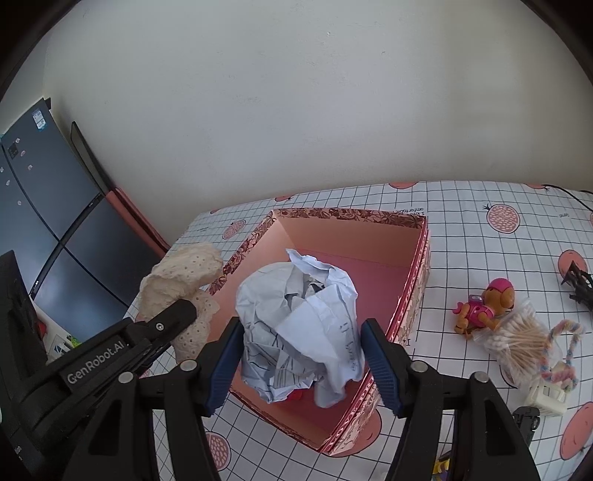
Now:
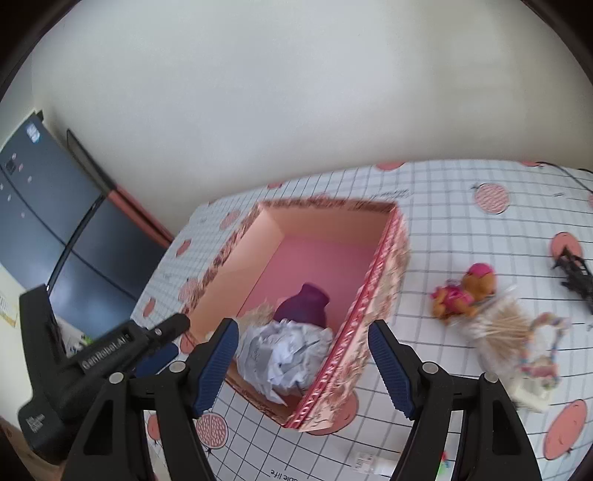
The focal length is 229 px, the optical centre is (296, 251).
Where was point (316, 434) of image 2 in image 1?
[337, 456]
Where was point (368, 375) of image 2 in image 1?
hidden
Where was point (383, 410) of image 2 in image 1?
hidden
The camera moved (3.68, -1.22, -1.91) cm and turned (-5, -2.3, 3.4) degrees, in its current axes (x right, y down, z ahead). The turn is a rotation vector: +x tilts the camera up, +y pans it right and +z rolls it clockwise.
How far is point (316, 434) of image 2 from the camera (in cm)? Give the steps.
Match in image 1: (337, 456)
Lens distortion: too large to triangulate
Depth ≈ 19.6 cm
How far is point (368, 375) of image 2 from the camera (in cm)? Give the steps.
Match in image 1: hidden, so can't triangulate
Depth ≈ 21.2 cm
